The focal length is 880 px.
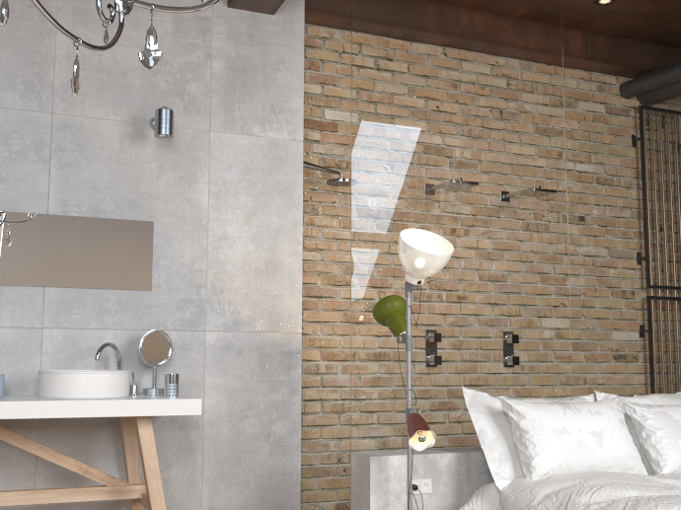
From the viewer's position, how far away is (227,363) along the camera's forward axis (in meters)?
4.83

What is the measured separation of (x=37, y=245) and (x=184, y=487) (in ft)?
4.91

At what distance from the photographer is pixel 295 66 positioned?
17.1 feet

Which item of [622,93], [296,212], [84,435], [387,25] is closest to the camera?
[84,435]

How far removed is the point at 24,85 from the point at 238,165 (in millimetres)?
1229

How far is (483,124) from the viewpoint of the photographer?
4968 millimetres

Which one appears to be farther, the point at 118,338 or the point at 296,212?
the point at 296,212

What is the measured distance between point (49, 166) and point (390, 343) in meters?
2.01

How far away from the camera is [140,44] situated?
15.7 ft

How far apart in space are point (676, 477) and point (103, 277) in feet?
9.86

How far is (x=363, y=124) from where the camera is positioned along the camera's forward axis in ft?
15.2

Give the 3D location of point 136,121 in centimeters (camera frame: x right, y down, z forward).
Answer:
(-112, -73, 474)

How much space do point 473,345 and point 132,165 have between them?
2093 mm

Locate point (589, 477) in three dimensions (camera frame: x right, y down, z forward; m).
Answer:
(1.13, 1.01, 4.03)

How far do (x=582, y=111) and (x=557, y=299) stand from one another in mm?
1155

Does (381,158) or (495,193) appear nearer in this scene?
(381,158)

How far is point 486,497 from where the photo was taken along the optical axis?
13.9ft

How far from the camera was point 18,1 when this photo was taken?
4531mm

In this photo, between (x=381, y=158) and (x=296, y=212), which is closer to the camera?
(x=381, y=158)

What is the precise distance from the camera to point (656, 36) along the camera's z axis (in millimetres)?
5627

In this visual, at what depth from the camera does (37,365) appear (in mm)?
4394

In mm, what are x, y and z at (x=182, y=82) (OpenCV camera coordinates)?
(-892, -972, 4880)

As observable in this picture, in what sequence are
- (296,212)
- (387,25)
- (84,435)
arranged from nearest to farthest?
(84,435)
(387,25)
(296,212)
